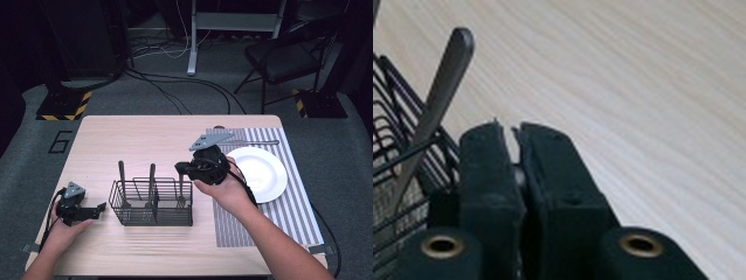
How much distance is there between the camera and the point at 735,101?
0.406 m

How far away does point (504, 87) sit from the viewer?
40.2 cm

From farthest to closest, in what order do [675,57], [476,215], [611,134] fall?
[675,57]
[611,134]
[476,215]

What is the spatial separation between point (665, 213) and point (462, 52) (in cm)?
22.1

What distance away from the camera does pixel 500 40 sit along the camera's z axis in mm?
434

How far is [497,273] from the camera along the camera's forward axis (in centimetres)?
8.1

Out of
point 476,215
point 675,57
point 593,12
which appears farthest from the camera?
point 593,12

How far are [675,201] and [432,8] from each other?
10.73 inches

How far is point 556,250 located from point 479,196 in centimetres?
1.5

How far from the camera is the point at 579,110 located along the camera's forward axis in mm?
392

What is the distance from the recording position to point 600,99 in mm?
400

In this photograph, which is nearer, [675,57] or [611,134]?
[611,134]

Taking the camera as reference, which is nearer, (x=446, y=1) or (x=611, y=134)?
(x=611, y=134)

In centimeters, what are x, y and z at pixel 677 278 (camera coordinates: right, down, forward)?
(1.5, 1.8, 6.9)

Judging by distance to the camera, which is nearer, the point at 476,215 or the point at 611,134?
the point at 476,215

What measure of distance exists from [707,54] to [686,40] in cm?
2.1

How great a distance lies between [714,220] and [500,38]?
0.729 feet

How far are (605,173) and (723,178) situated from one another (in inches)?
3.06

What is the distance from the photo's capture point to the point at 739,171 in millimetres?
368

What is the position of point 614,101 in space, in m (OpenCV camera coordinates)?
(0.039, -0.030, 0.400)

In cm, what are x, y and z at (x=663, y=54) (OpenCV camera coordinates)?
(8.1, -6.9, 43.2)

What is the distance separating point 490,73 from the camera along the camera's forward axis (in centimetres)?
41.1

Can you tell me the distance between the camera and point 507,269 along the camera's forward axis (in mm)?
81
